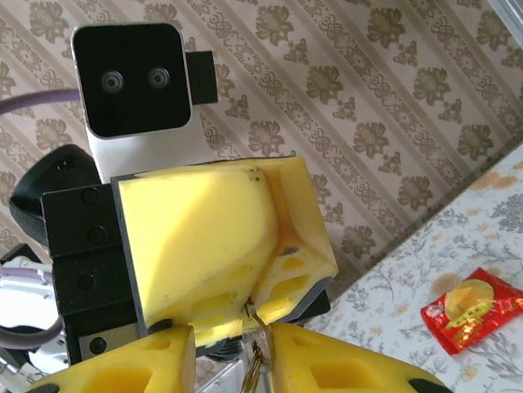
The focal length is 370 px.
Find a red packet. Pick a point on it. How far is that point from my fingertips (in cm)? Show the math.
Where the fingertips would meet: at (231, 341), depth ≈ 9.3 cm
Red packet: at (482, 302), depth ≈ 40.3 cm
Ahead = object depth - fingertip depth = 40.3 - 9.3 = 31.0 cm
Right of the fingertips ≈ 28.5 cm
Down from the fingertips ≈ 7.7 cm
Distance = √(ahead² + right² + down²) = √(31.0² + 28.5² + 7.7²) = 42.8 cm
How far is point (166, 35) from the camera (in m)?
0.144
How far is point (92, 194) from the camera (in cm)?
13.5
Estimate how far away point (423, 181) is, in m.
0.690
